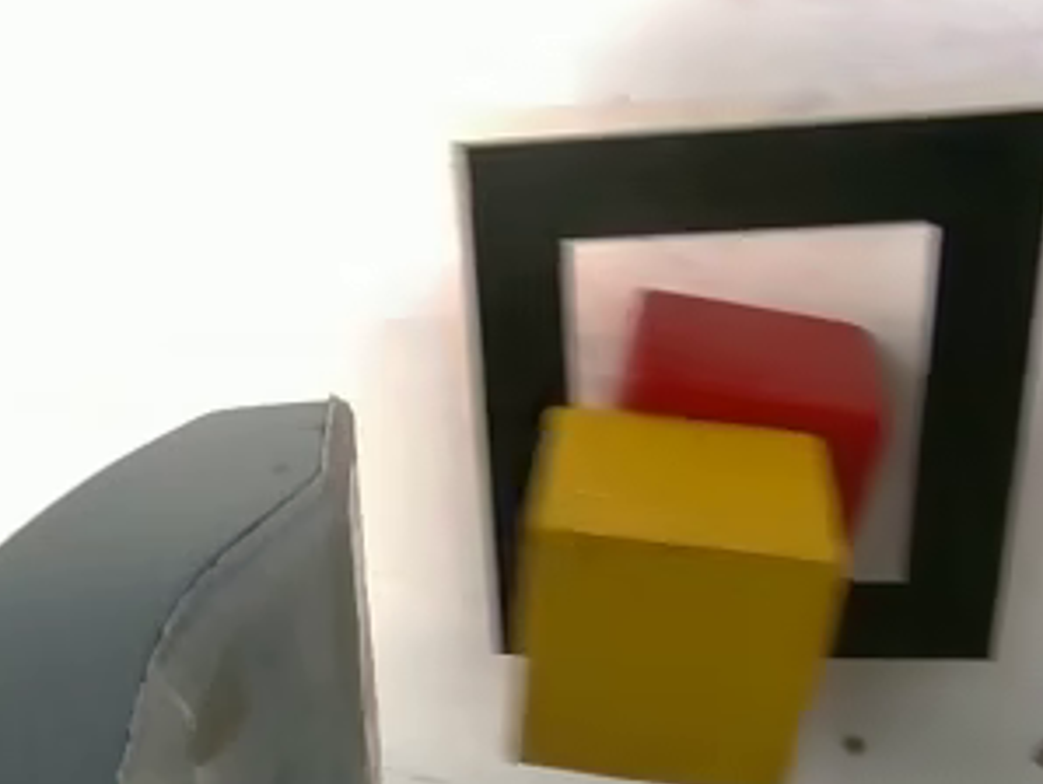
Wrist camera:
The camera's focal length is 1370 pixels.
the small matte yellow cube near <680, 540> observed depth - 7.0 in
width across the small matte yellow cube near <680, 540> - 1.6 in
